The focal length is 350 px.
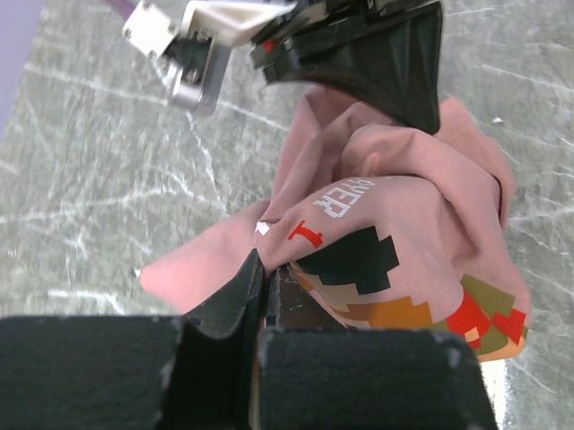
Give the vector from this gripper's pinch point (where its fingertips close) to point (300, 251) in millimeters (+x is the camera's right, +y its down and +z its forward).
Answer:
(11, -5, -21)

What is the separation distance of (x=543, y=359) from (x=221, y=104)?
14.87 inches

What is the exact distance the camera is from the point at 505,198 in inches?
9.19

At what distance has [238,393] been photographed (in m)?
0.062

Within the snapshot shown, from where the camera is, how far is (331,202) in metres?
0.147

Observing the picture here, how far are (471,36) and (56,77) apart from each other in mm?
531

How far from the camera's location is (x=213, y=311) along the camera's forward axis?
8.3cm

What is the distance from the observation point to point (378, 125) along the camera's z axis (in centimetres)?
23.0

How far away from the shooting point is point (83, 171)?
43.8cm

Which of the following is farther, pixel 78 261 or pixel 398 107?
pixel 78 261

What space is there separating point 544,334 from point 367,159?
193 millimetres

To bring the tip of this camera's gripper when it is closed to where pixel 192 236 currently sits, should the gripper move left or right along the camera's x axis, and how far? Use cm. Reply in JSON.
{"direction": "left", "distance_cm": 9.2}

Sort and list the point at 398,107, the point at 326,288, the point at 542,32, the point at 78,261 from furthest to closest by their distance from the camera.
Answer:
1. the point at 78,261
2. the point at 542,32
3. the point at 398,107
4. the point at 326,288

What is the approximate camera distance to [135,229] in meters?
0.393

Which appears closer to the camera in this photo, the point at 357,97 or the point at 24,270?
the point at 357,97

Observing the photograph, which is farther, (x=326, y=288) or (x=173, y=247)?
(x=173, y=247)

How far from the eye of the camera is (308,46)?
0.175 m

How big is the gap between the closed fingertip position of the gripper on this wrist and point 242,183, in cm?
22.5

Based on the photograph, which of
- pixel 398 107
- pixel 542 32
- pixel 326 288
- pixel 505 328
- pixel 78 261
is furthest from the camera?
pixel 78 261

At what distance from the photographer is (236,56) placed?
404 millimetres

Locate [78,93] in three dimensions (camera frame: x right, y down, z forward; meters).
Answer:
(-0.282, -0.169, 0.473)

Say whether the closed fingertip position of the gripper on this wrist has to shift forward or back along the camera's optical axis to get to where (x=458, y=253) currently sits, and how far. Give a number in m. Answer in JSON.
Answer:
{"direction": "forward", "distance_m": 0.047}

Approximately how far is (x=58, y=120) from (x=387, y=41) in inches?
18.03

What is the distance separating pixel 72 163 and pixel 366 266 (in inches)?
17.33

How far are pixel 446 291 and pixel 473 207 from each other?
0.064m

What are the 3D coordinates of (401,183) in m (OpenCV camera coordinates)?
(0.060, -0.018, 0.183)

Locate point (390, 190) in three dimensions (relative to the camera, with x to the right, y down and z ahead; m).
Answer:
(0.050, -0.013, 0.169)
